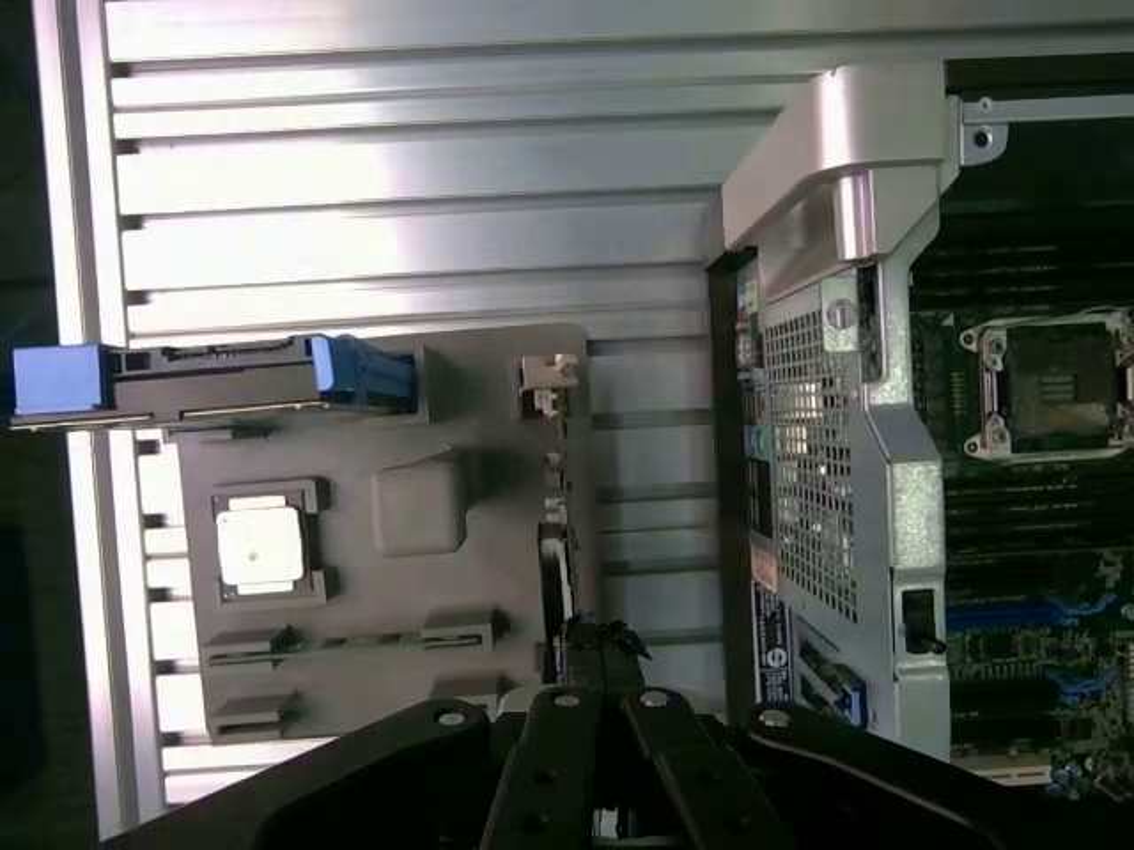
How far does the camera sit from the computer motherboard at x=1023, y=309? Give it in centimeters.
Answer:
The depth of the computer motherboard at x=1023, y=309 is 35.7 centimeters.
